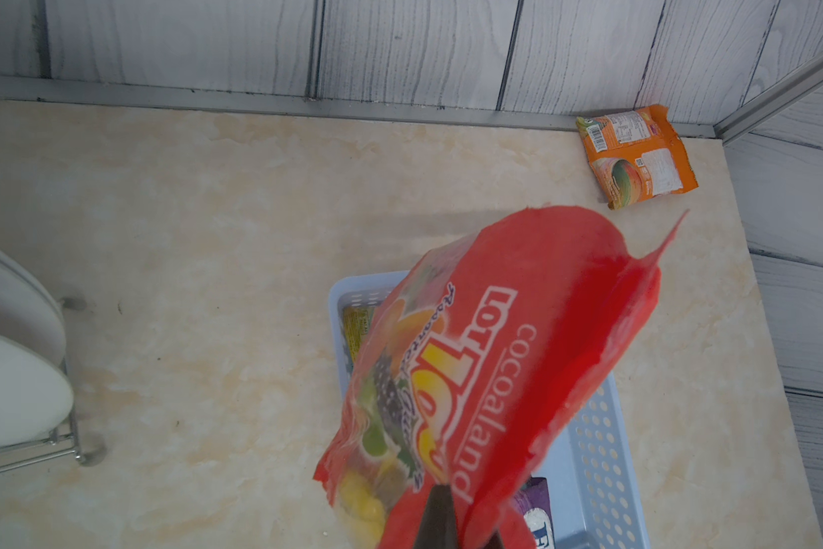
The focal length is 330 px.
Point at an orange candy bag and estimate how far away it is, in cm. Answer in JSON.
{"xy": [639, 163], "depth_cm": 46.8}
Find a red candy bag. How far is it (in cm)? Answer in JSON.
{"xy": [516, 313], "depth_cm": 8.4}
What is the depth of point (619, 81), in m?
0.435
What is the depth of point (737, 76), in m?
0.467
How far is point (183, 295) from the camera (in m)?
0.304
